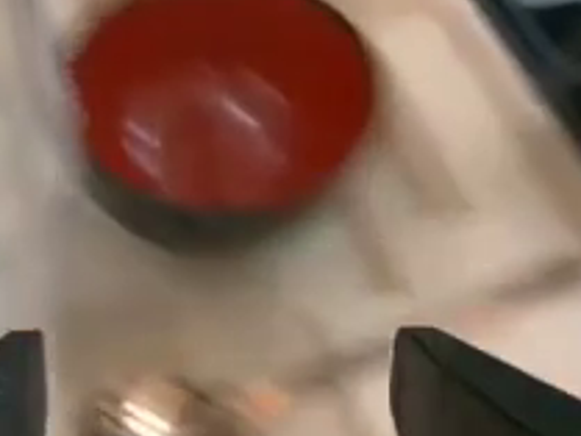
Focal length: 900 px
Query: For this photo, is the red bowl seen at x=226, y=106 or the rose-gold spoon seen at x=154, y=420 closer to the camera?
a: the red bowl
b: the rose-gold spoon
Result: b
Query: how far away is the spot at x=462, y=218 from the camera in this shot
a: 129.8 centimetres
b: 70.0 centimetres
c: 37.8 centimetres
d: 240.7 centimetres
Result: c
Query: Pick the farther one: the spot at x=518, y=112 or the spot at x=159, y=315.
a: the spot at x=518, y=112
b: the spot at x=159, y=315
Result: a
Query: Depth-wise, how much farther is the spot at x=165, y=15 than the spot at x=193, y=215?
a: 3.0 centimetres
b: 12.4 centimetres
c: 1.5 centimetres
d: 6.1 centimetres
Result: d
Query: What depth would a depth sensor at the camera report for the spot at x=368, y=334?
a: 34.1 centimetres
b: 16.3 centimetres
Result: a
